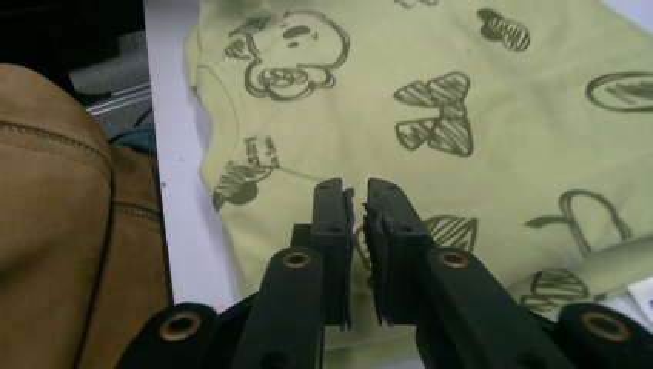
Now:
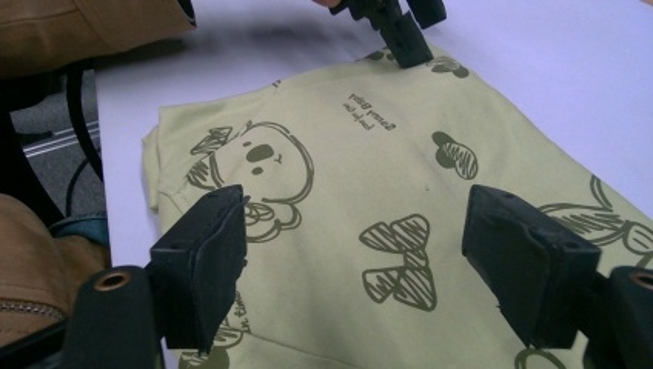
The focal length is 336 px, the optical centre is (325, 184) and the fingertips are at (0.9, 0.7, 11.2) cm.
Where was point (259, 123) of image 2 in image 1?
[296, 11]
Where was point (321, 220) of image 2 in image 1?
[355, 82]
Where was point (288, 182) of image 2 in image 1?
[324, 52]
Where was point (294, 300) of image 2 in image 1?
[324, 143]
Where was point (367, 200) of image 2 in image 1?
[403, 64]
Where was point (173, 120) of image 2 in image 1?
[212, 11]
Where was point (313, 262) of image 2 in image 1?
[345, 115]
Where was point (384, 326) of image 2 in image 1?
[415, 169]
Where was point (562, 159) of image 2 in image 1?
[635, 31]
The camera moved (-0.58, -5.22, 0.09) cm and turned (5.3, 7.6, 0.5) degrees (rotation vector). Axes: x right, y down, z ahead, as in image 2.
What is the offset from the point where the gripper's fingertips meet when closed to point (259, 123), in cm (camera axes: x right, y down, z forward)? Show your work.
In image 1: (296, 11)
Lens distortion: small
Corrected for the turn = (296, 11) rotated by (-5.3, -7.6, -0.5) degrees = (251, 46)
Parallax in y = 46 - 123 = -77 px
Pixels from centre = 46 - 184 = -138 px
Depth = (focal length * move down - pixels from centre * move ahead) / parallax = (336 * (-5.22) - (-138) * 0.09) / (-77) = (-1753.92 - (-12.42)) / (-77) = -1741.5 / (-77) = 22.6 cm
Right of the camera = (x - centre x) * depth / focal length = (259 - 325) * 22.6 / 336 = -4.4 cm
Down from the camera = (y - centre y) * depth / focal length = (123 - 184) * 22.6 / 336 = -4.1 cm
From the fingertips = (right, down, depth) - fingertips = (-4.4, -4.1, 22.6) - (0.9, 0.7, 11.2) = (-5.3, -4.8, 11.4) cm
Between the fingers? no
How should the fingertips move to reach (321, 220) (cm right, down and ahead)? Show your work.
In image 1: (355, 82)
Lens distortion: small
Corrected for the turn = (355, 82) rotated by (-5.3, -7.6, -0.5) degrees = (309, 115)
Parallax in y = 115 - 220 = -105 px
Pixels from centre = 115 - 184 = -69 px
Depth = (focal length * move down - pixels from centre * move ahead) / parallax = (336 * (-5.22) - (-69) * 0.09) / (-105) = (-1753.92 - (-6.21)) / (-105) = -1747.71 / (-105) = 16.6 cm
Right of the camera = (x - centre x) * depth / focal length = (321 - 325) * 16.6 / 336 = -0.2 cm
Down from the camera = (y - centre y) * depth / focal length = (220 - 184) * 16.6 / 336 = 1.8 cm
From the fingertips = (right, down, depth) - fingertips = (-0.2, 1.8, 16.6) - (0.9, 0.7, 11.2) = (-1.1, 1.1, 5.4) cm
Between the fingers? no
